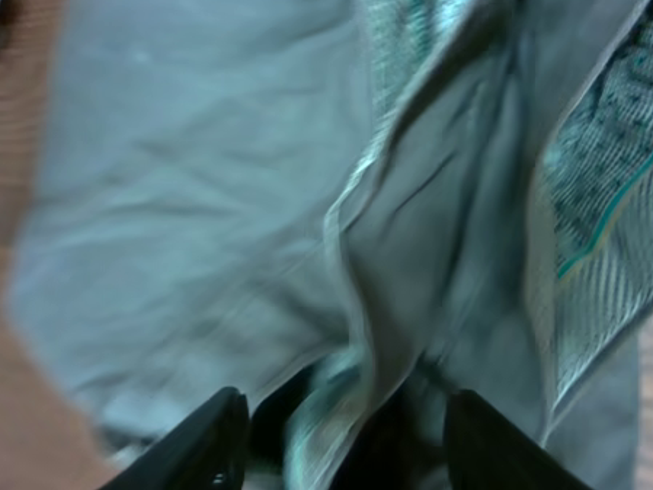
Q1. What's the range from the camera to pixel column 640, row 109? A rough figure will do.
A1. About 15 cm.

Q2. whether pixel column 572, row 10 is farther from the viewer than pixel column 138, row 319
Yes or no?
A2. No.

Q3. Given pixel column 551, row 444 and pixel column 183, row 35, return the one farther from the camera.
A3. Pixel column 183, row 35.

